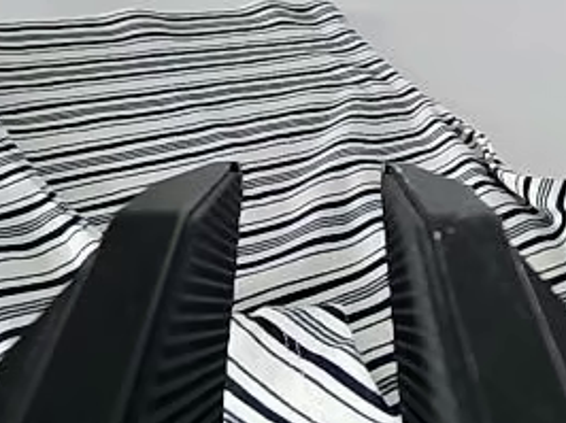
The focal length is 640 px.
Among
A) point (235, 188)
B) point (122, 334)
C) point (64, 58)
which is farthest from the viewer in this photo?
point (64, 58)

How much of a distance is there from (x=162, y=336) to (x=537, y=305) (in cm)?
3.6

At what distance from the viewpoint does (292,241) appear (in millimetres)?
268

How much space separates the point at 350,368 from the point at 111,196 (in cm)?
13.0

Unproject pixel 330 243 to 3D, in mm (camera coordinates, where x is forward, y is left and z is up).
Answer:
(271, -20, -13)

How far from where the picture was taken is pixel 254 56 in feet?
1.25

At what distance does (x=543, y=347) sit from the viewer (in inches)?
2.35

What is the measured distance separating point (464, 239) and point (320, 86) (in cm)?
30.9

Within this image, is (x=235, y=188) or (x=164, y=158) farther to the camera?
(x=164, y=158)

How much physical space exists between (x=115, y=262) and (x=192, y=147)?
9.36 inches

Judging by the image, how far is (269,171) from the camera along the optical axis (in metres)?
0.30

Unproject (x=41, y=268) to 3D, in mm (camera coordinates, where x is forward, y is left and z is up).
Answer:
(233, 83, -19)

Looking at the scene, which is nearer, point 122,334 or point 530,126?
point 122,334

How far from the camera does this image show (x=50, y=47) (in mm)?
342

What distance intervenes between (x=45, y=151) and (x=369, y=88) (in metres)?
0.19

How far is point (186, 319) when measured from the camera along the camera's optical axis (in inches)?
2.70

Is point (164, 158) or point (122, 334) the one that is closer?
point (122, 334)

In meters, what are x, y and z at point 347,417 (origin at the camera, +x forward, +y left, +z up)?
(0.184, -0.018, -0.057)

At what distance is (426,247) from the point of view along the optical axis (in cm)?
6.9

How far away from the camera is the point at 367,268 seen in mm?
264

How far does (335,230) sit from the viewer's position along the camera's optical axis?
278 mm

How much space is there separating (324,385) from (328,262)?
0.08 metres

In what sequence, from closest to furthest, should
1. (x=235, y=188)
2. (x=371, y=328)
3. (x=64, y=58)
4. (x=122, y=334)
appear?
1. (x=122, y=334)
2. (x=235, y=188)
3. (x=371, y=328)
4. (x=64, y=58)
